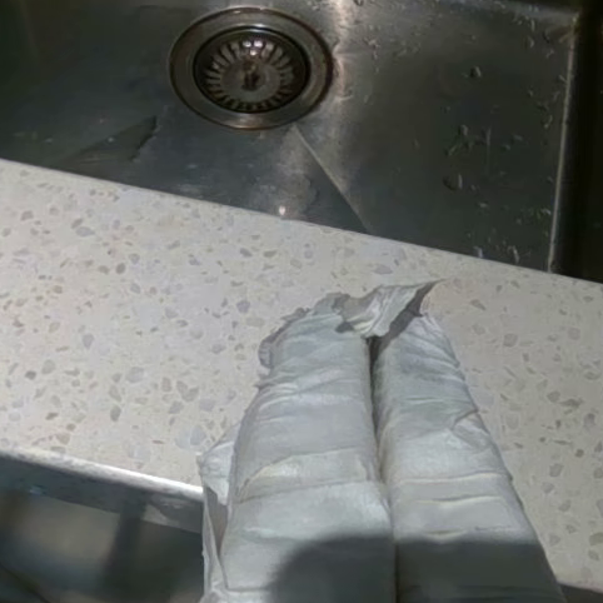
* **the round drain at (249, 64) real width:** 11.3 centimeters
